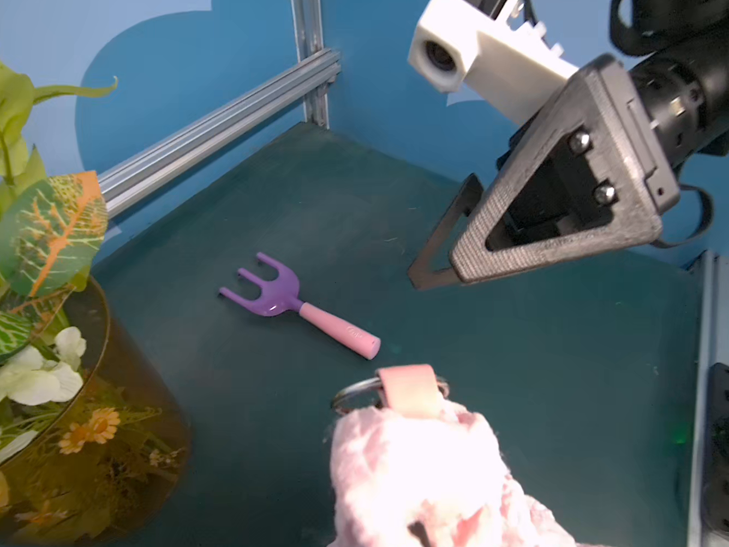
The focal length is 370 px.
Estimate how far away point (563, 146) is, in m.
0.146
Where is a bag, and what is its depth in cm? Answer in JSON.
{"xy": [448, 494], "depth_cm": 9.5}
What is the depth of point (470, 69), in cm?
18.7
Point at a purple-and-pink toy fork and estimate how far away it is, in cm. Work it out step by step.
Pixel: (302, 308)
Opposite edges: (237, 271), (378, 348)
Apparent size = sqrt((378 - 237)**2 + (348 - 271)**2) = 161 px
Real size ~ 19.5 cm
Distance from the camera = focal length * real size / apparent size = 370 * 19.5 / 161 = 44.8 cm
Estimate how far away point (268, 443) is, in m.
0.356
